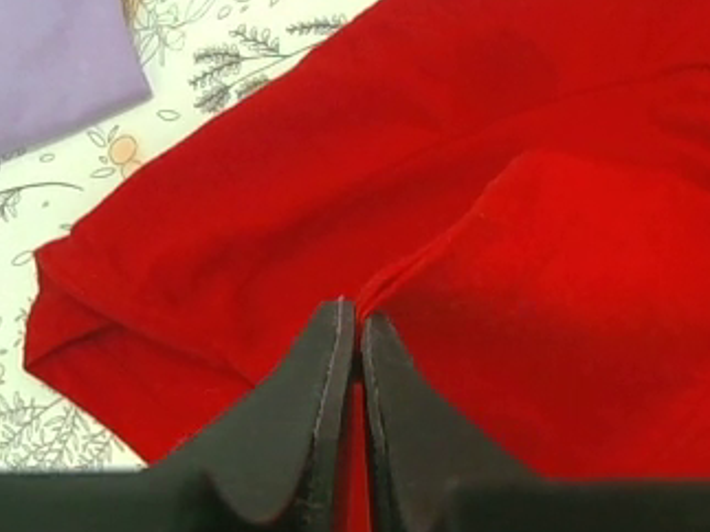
**From this vantage point, how far off is the point at x=431, y=185? Use a full sentence.**
From where the picture was taken, the point at x=431, y=185 is about 31.0 cm away.

**From the camera, how far is the point at x=473, y=3? Use a full sentence.**
The picture puts the point at x=473, y=3 at a depth of 30.9 cm.

**How far does the point at x=198, y=258 lie from the point of view of this shot? Use a full sentence.**
The distance between the camera and the point at x=198, y=258 comes out to 32.0 cm.

**Is the camera more than 46 cm away from the point at x=280, y=29?**
no

**Tell me how far into the scene the point at x=56, y=381 sits, measured from the camera. Use a full sentence.**
The depth of the point at x=56, y=381 is 34.2 cm.

